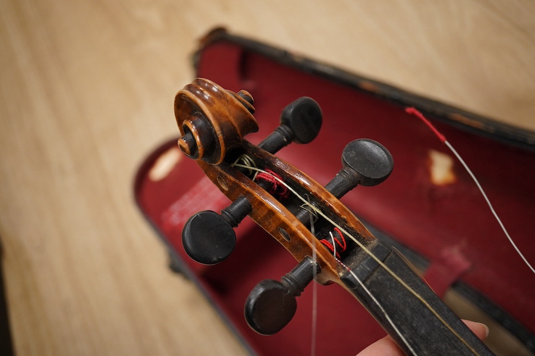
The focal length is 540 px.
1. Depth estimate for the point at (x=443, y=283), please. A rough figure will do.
0.37 metres
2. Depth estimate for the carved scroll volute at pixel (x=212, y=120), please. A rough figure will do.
0.23 metres
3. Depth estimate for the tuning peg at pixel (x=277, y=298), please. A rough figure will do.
0.23 metres
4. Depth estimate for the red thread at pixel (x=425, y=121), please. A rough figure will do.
0.34 metres
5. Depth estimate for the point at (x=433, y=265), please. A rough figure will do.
0.38 metres
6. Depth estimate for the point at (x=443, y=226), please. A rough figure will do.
0.40 metres
